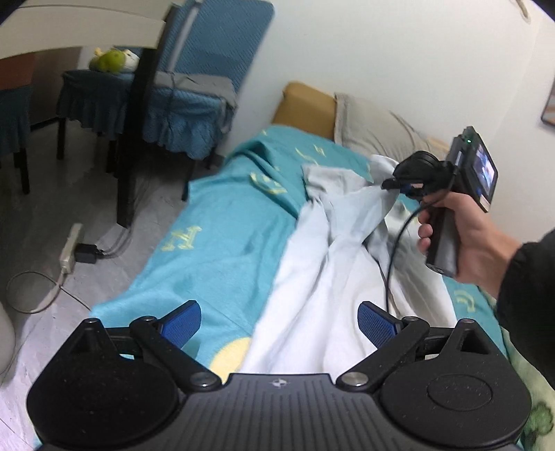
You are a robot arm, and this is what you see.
Which is nearer in depth, point (186, 250) or point (196, 159)? Answer in a sentence. I'd say point (186, 250).
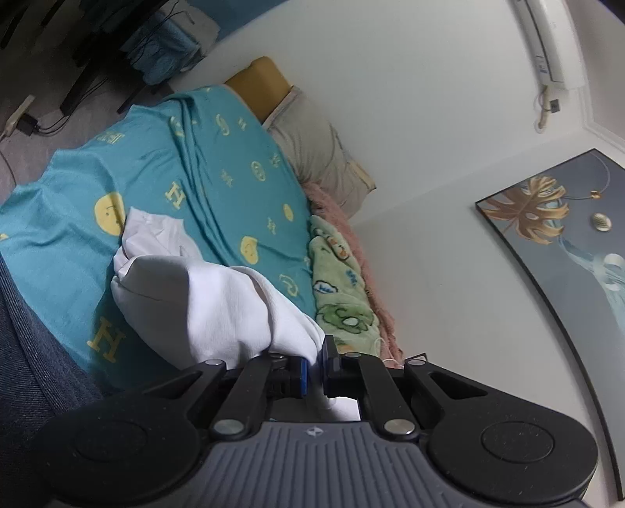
Which is nearer in depth, point (501, 156) or point (238, 84)? Answer in a sentence. I'd say point (238, 84).
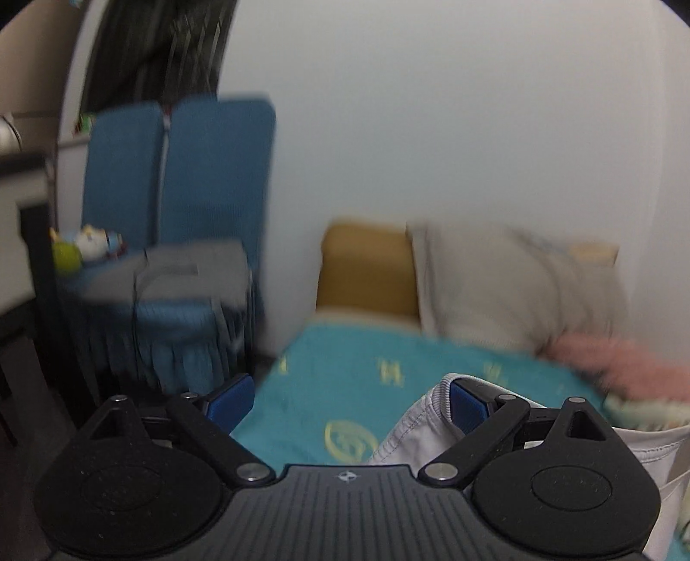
Which is nearer in depth, point (243, 177) or point (362, 76)? Answer in a sentence. I'd say point (362, 76).
